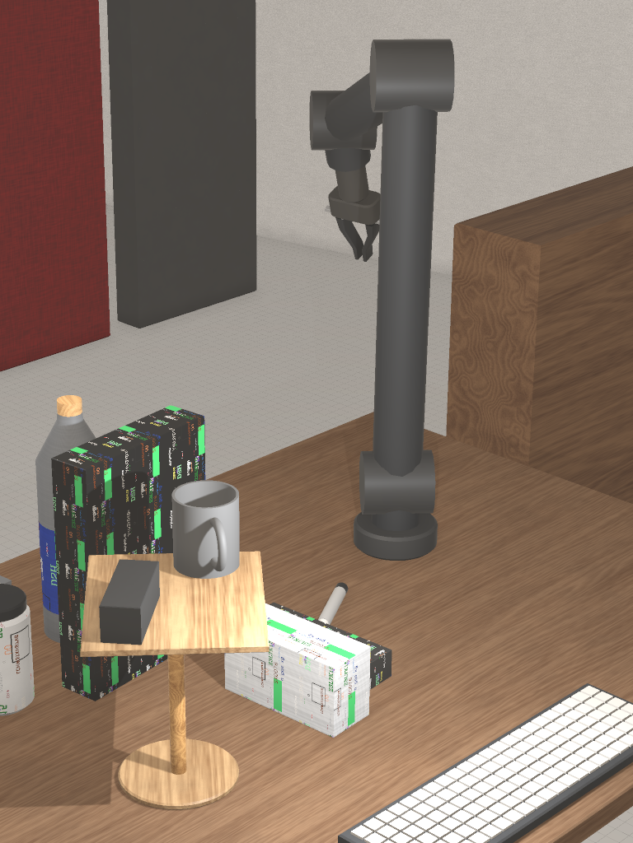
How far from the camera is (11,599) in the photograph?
2226 millimetres

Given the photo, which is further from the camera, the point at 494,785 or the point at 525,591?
the point at 525,591

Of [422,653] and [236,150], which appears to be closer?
[422,653]

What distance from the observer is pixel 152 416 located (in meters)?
2.315

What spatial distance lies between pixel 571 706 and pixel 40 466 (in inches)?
27.20

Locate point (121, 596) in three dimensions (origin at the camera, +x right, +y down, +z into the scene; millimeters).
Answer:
(-198, 177, 1968)

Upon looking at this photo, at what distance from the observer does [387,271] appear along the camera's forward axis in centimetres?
247.6

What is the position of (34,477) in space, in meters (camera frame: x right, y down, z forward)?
(-0.638, 0.126, 4.386)

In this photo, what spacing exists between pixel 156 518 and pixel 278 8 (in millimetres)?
3725

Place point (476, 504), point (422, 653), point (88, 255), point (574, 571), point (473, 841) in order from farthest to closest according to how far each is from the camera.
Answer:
1. point (88, 255)
2. point (476, 504)
3. point (574, 571)
4. point (422, 653)
5. point (473, 841)

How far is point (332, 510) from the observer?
277.4 centimetres

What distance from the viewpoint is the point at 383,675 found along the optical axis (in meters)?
2.330

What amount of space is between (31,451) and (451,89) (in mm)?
2365

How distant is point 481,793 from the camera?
2089 millimetres

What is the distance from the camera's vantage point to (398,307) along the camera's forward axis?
8.172 ft

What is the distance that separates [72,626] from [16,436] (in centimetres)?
237.7

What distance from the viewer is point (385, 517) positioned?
263.2cm
